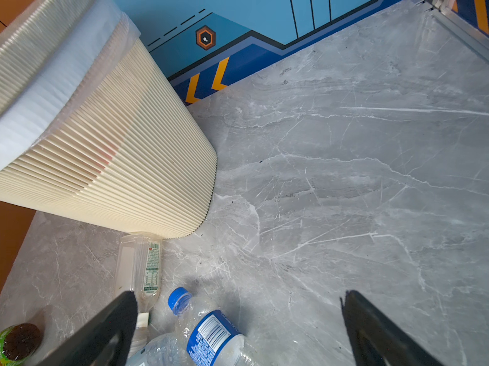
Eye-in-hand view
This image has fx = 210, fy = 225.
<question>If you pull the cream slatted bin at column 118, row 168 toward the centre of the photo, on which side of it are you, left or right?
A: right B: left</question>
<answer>A</answer>
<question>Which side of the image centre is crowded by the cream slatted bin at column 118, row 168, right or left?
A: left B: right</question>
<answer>A</answer>
